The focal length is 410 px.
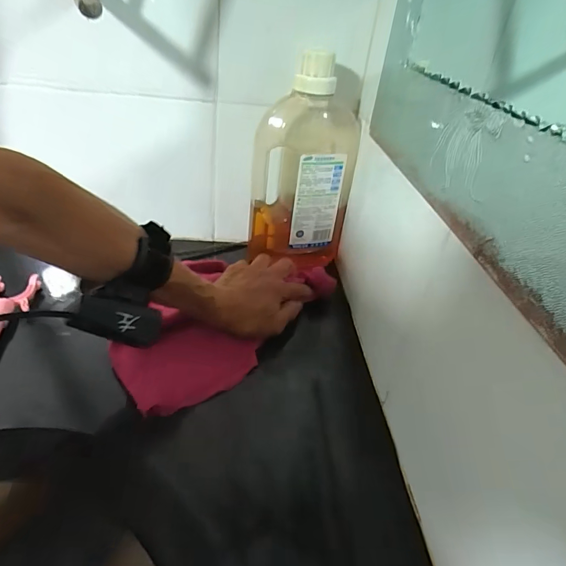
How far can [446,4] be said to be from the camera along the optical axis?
1.299ft

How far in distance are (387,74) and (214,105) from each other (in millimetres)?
193

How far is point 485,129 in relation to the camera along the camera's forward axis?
0.228 m

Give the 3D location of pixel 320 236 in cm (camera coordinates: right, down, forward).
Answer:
(4.6, -5.9, 51.7)

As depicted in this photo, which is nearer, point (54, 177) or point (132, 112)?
point (54, 177)

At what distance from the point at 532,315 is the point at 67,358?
0.669 meters

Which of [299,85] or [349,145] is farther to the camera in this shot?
[349,145]

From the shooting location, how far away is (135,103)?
18.37 inches

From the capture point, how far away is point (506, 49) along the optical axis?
0.495m

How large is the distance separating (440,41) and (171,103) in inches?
12.09

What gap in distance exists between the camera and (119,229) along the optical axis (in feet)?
0.994

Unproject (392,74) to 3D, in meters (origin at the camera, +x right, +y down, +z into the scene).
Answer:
(0.107, -0.204, 0.403)

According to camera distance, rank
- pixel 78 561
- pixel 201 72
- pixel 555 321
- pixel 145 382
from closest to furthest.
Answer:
pixel 555 321, pixel 145 382, pixel 201 72, pixel 78 561

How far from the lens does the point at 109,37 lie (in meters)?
0.426

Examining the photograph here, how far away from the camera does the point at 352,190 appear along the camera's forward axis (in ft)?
1.665

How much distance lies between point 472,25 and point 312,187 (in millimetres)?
237

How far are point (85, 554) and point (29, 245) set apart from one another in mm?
717

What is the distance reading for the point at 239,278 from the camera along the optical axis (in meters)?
0.437

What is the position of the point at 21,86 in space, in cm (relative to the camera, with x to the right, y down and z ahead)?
(-29.7, -22.3, 44.4)

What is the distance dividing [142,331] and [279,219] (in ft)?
0.742

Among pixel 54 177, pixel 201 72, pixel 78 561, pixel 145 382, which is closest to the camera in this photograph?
pixel 54 177

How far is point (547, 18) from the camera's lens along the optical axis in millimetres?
486

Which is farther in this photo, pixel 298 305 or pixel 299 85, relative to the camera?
pixel 298 305
